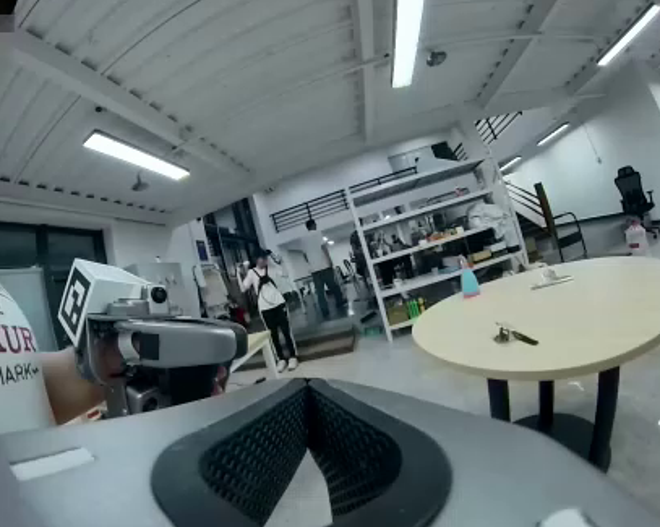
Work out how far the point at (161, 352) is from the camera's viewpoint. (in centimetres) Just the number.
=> 14.3
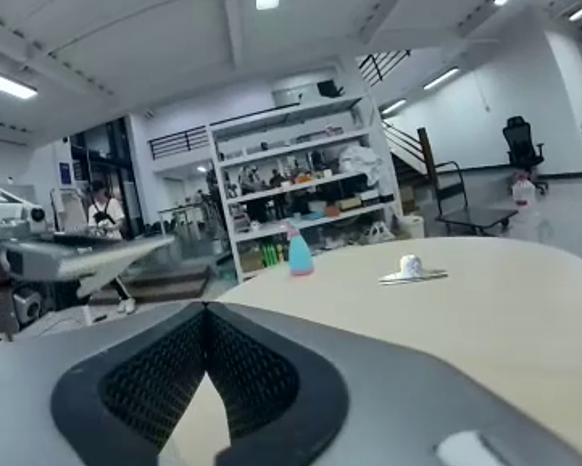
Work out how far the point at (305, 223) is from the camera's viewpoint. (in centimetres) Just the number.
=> 294.1
